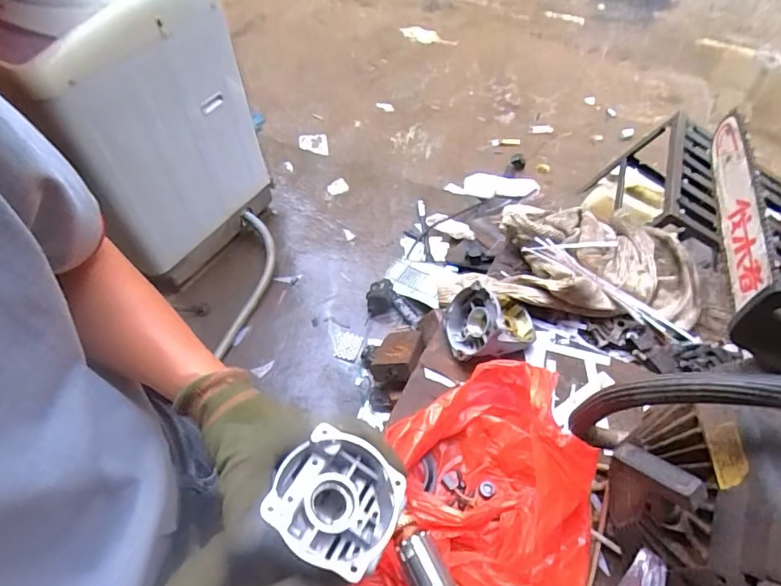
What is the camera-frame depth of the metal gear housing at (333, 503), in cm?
33.9
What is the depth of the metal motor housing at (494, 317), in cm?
60.4
